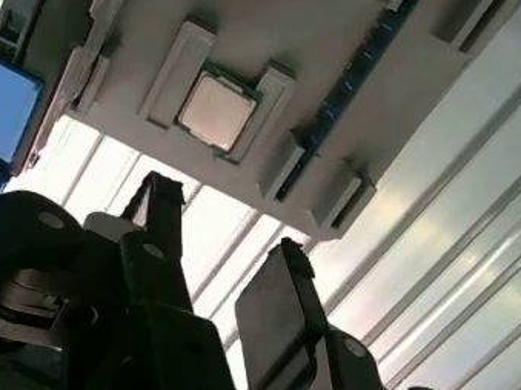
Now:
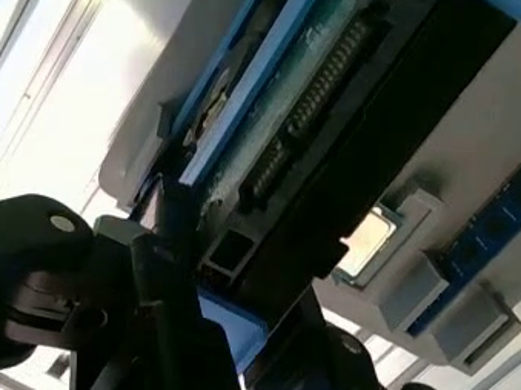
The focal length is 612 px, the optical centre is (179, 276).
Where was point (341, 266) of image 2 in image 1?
[215, 142]
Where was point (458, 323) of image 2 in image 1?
[328, 196]
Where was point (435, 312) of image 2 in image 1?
[296, 177]
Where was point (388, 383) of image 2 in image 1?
hidden
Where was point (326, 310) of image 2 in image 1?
[217, 193]
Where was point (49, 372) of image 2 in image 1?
out of view
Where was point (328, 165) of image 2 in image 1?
out of view
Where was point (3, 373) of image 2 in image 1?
out of view
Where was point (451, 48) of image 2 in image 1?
out of view
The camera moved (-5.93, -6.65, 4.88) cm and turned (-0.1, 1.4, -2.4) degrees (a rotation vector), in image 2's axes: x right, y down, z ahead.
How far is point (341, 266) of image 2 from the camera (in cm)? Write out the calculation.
Match in image 1: (215, 142)
Lens distortion: small
Without the rotation = (215, 142) rotated by (0.1, -1.4, 2.4) degrees = (206, 142)
Shift in x = 206 - 341 = -135 px
Pixels from centre = 206 - 179 = 27 px
Depth = (focal length * move right - pixels from centre * move ahead) / shift = (612 * (-5.93) - 27 * 4.88) / (-135) = (-3629.16 - 131.76) / (-135) = -3760.92 / (-135) = 27.9 cm
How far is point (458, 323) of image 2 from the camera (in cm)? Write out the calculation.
Match in image 1: (328, 196)
Lens distortion: small
Without the rotation = (328, 196) rotated by (0.1, -1.4, 2.4) degrees = (316, 201)
Shift in x = 316 - 458 = -142 px
Pixels from centre = 316 - 179 = 137 px
Depth = (focal length * move right - pixels from centre * move ahead) / shift = (612 * (-5.93) - 137 * 4.88) / (-142) = (-3629.16 - 668.56) / (-142) = -4297.72 / (-142) = 30.3 cm
